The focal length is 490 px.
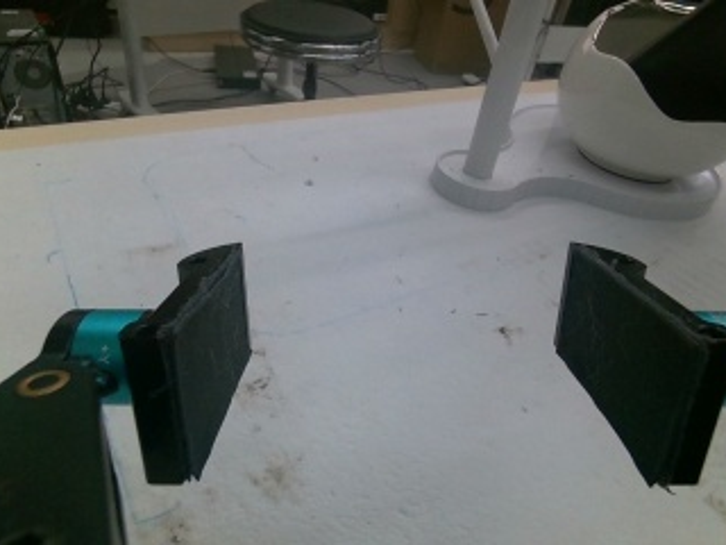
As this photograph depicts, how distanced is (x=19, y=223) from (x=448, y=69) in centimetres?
257.1

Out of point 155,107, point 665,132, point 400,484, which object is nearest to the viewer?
point 400,484

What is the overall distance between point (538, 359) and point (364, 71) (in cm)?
238.1

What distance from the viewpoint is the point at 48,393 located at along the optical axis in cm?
6.3

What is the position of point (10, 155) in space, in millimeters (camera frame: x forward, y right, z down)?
(294, -213, -71)

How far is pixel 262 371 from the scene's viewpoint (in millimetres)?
198

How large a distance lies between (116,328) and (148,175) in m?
0.248

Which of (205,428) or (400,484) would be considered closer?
(205,428)

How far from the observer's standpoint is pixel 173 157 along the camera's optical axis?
317mm

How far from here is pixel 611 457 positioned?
19.0cm

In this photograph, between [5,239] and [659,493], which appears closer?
[659,493]

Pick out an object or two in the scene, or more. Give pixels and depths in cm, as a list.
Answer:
- white bowl [652,126]: 31.1 cm

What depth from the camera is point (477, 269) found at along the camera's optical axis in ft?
0.889

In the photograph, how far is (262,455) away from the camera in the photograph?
0.171m

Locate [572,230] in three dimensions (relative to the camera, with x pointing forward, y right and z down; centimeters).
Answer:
(31.6, 13.5, -2.7)

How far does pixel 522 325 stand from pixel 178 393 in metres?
0.200

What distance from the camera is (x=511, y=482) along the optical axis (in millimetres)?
176

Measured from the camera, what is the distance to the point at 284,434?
17.8cm
